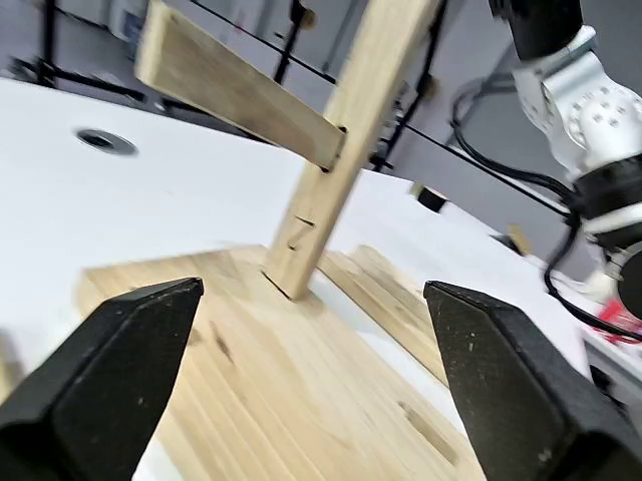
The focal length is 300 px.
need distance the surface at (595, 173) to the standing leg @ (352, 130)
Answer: Looks like 216 millimeters.
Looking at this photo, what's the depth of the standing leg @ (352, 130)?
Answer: I'd say 196 millimeters.
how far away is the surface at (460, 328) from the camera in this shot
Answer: Around 77 millimeters.
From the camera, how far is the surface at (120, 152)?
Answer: I'd say 346 millimeters.
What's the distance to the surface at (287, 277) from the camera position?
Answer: It's roughly 233 millimeters from the lens.
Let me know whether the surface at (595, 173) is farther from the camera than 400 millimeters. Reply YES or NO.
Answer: NO
